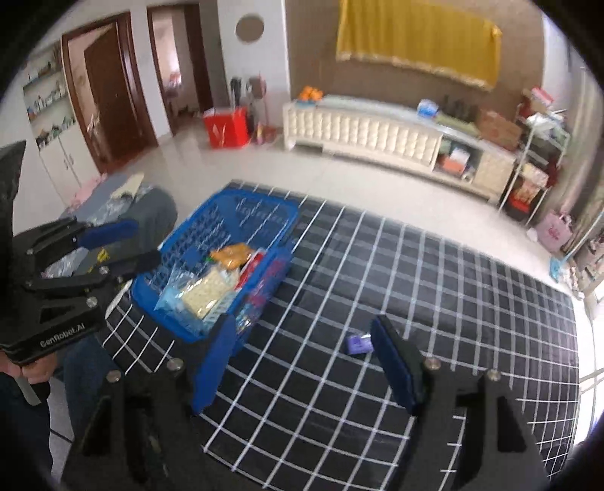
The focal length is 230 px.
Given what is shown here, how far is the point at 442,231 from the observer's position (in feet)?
3.492

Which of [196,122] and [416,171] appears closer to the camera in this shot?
[416,171]

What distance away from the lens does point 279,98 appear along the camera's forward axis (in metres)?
1.674

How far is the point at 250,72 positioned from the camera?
5.059 ft

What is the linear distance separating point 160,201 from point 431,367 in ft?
2.824

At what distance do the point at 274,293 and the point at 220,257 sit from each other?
0.375 feet

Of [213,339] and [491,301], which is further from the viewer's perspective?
[491,301]

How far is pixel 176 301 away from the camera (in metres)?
0.299

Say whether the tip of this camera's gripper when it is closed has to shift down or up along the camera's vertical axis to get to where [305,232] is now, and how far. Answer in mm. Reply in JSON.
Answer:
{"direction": "up", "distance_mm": 87}

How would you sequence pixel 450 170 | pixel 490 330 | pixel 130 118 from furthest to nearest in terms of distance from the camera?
pixel 130 118 > pixel 450 170 > pixel 490 330

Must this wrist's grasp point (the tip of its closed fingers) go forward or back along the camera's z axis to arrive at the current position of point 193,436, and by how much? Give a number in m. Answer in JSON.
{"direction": "back", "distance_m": 0.085}

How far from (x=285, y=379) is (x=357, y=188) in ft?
4.011

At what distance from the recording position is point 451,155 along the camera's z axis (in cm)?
117.0

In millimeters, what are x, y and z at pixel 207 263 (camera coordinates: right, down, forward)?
(-176, 11, 399)

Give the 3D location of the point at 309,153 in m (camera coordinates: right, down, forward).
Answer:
(0.046, -0.790, 1.627)

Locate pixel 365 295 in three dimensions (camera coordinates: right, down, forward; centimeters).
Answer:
(10.1, 6.3, 36.5)

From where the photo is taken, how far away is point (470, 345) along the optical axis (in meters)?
0.288

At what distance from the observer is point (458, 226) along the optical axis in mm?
1085

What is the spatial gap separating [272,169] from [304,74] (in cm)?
92.2

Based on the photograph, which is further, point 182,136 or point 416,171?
point 182,136

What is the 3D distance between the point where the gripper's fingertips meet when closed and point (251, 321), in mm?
213

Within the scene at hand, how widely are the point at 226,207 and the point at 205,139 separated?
7.209 feet

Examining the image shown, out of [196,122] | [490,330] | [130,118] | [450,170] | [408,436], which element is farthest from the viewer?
[196,122]

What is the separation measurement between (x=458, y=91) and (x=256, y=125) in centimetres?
170.5

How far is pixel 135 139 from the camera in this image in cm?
208.4

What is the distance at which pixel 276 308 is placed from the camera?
355 mm

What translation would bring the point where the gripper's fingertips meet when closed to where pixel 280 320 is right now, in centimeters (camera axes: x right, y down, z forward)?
(-3.6, 5.9, 21.3)
